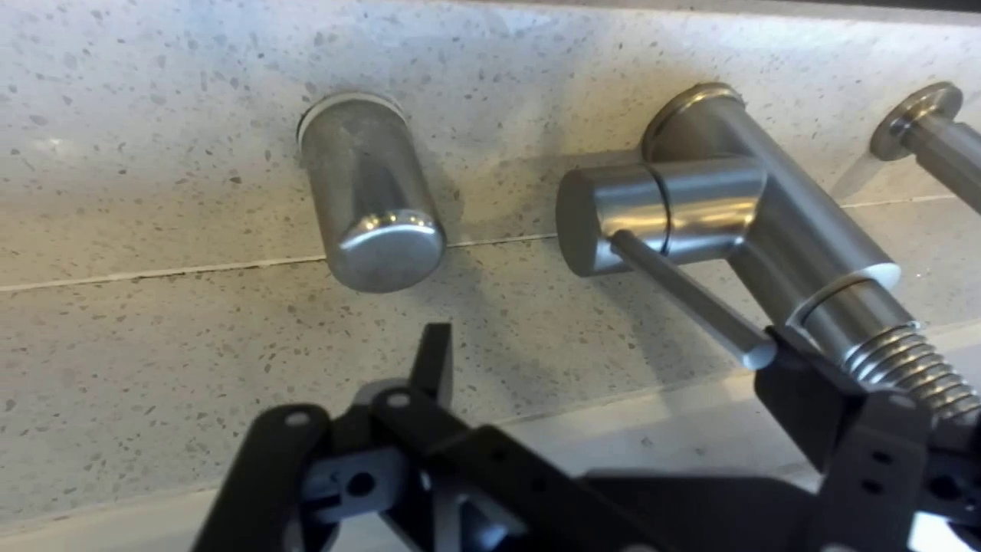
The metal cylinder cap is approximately 0.040m in width.
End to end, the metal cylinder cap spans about 0.079m.
